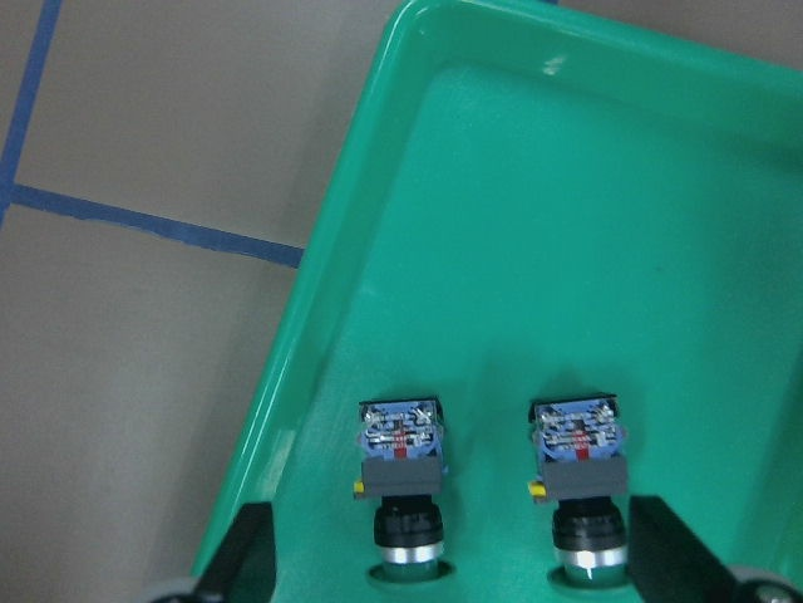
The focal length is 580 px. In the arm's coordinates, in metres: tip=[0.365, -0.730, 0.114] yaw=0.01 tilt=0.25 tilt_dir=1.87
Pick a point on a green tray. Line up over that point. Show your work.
Green tray: pixel (561, 214)
Where the gripper would land: (449, 464)
Gap right in the image ~ 0.054 m
Gap up in the image ~ 0.107 m
Image right, in the arm's axes = (cos(yaw), sin(yaw)) = (cos(0.01), sin(0.01)) = (1.000, 0.010)
Image up, in the arm's axes = (-sin(yaw), cos(yaw)) = (-0.010, 1.000)
Move = gap right * image right + gap up * image up = 0.054 * (1.000, 0.010) + 0.107 * (-0.010, 1.000) = (0.053, 0.108) m
Goal = tip + move = (0.365, -0.730) + (0.053, 0.108) = (0.418, -0.622) m
Length of the move = sqrt(0.053**2 + 0.108**2) = 0.120 m
Lined up before the move (within 0.02 m)? 0.120 >= 0.02, so no
